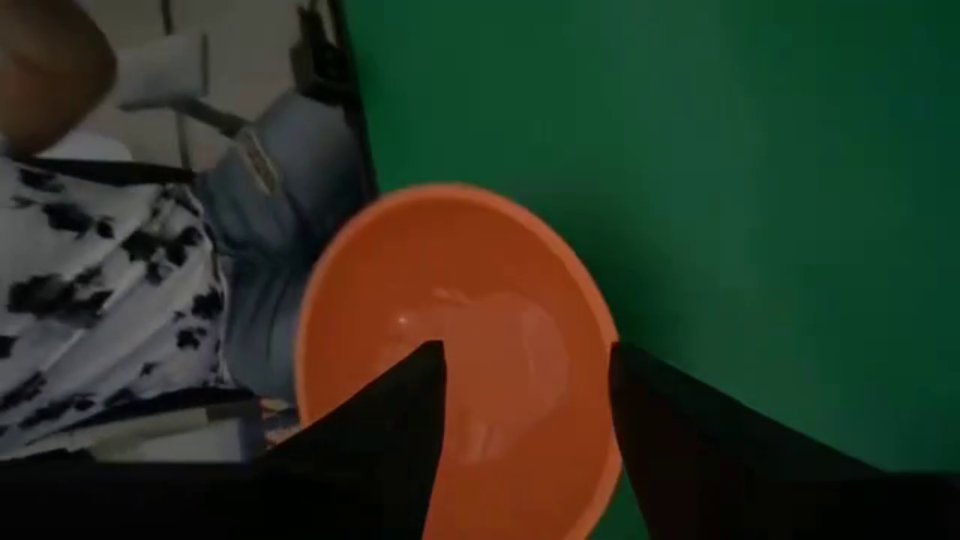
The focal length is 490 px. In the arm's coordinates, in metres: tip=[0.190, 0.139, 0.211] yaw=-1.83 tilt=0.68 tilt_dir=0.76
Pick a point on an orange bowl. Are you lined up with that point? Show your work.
Orange bowl: pixel (449, 314)
Where the gripper would land if lowered vertically: (709, 296)
Gap right in the image ≈ -0.166 m
Gap up in the image ≈ -0.018 m
Image right, in the arm's axes = (cos(yaw), sin(yaw)) = (cos(-1.83), sin(-1.83)) = (-0.256, -0.967)
Image up, in the arm's axes = (-sin(yaw), cos(yaw)) = (0.967, -0.256)
Move = gap right × image right + gap up × image up = -0.166 × (-0.256, -0.967) + (-0.018) × (0.967, -0.256) = (0.025, 0.165) m
New position = tip + move = (0.190, 0.139) + (0.025, 0.165) = (0.215, 0.304) m
Length of the move = √(0.025² + 0.165²) = 0.167 m
Lined up (within 0.02 m)? 0.167 ≥ 0.02, so no
